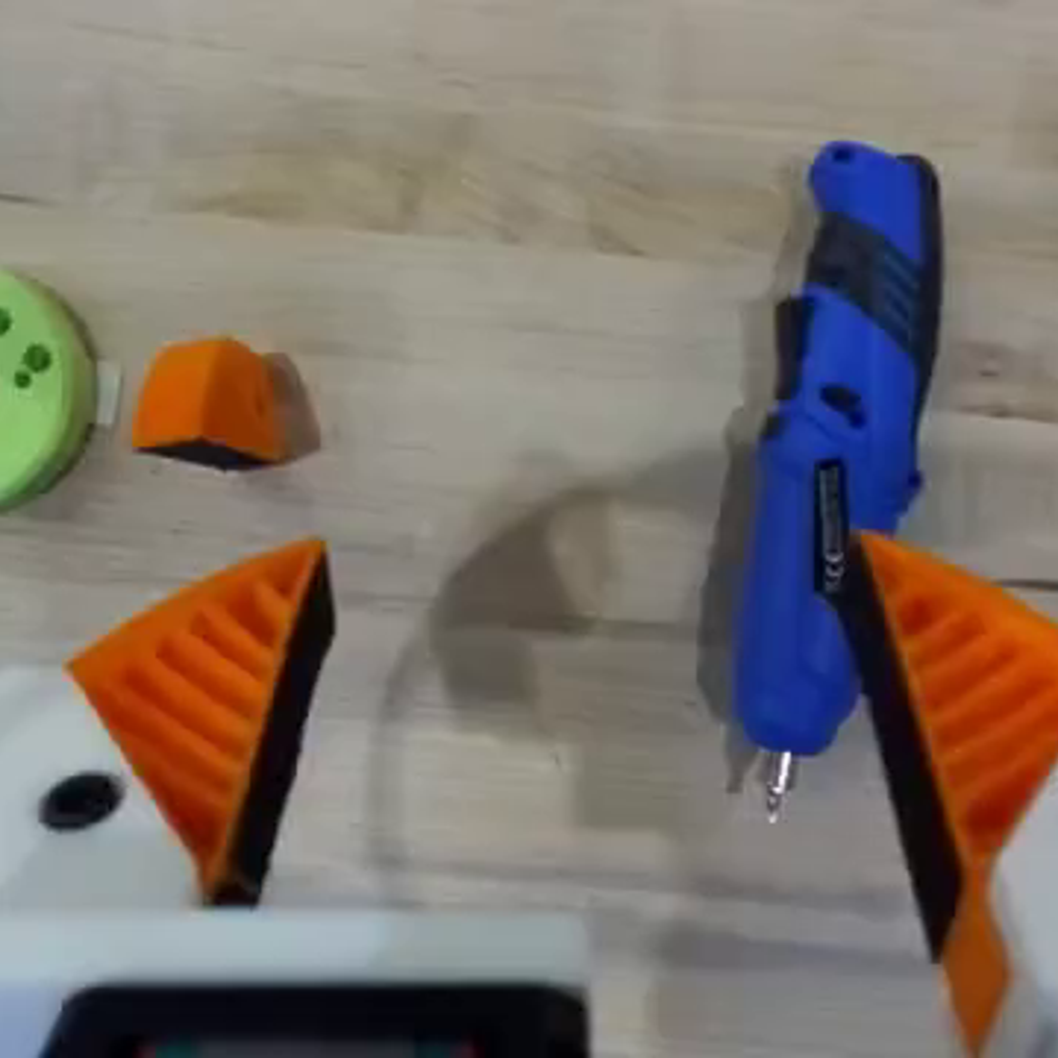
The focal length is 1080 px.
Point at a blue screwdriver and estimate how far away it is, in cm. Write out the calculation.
Pixel: (859, 324)
Edge pixels: (801, 756), (880, 150)
Apparent size = √((880 - 801)² + (756 - 150)²) = 611 px
Real size ≈ 20.2 cm
Distance = focal length × real size / apparent size = 1080 × 20.2 / 611 = 35.7 cm
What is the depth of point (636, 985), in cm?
38.3
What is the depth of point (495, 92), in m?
0.393
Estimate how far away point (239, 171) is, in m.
0.392
